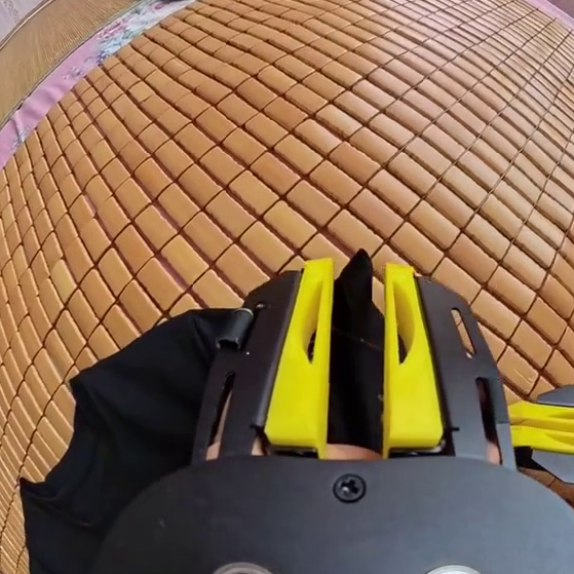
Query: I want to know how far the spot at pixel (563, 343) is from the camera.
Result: 158 millimetres
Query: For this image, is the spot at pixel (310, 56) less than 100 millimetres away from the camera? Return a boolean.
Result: false
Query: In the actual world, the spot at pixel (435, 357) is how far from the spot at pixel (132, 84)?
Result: 391 millimetres
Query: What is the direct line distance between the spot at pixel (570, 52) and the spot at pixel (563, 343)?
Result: 497 millimetres
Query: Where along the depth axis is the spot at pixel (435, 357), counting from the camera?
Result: 73 millimetres
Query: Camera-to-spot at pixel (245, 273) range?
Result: 206 millimetres
